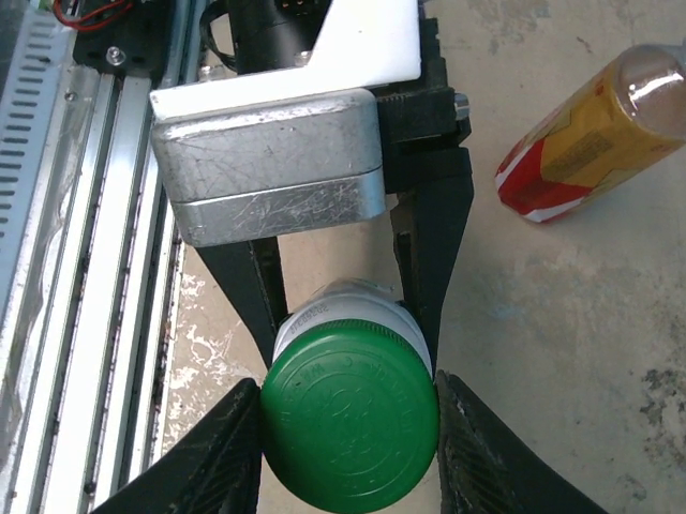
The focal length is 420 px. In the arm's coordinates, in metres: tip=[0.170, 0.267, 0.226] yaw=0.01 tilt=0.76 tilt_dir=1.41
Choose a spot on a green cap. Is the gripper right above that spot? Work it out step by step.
Green cap: pixel (351, 406)
Where the gripper would land: (349, 397)
Gap right in the picture ~ -0.002 m
Gap up in the picture ~ -0.001 m
Picture right, in the arm's axes = (cos(yaw), sin(yaw)) = (cos(0.01), sin(0.01)) = (1.000, 0.010)
Picture up, in the arm's axes = (-sin(yaw), cos(yaw)) = (-0.010, 1.000)
Move = gap right * picture right + gap up * picture up = -0.002 * (1.000, 0.010) + (-0.001) * (-0.010, 1.000) = (-0.002, -0.001) m
Target = tip + move = (0.170, 0.267) + (-0.002, -0.001) = (0.168, 0.266) m
Length of the move = sqrt((-0.002)**2 + (-0.001)**2) = 0.002 m
Lined up (within 0.02 m)? 0.002 < 0.02, so yes
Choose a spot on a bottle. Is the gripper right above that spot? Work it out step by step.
Bottle: pixel (623, 122)
Where the gripper would land: (349, 397)
Gap right in the picture ~ 0.174 m
Gap up in the picture ~ 0.143 m
Picture right, in the arm's axes = (cos(yaw), sin(yaw)) = (cos(0.01), sin(0.01)) = (1.000, 0.010)
Picture up, in the arm's axes = (-sin(yaw), cos(yaw)) = (-0.010, 1.000)
Move = gap right * picture right + gap up * picture up = 0.174 * (1.000, 0.010) + 0.143 * (-0.010, 1.000) = (0.173, 0.145) m
Target = tip + move = (0.170, 0.267) + (0.173, 0.145) = (0.343, 0.412) m
Length of the move = sqrt(0.173**2 + 0.145**2) = 0.226 m
Lined up (within 0.02 m)? 0.226 >= 0.02, so no
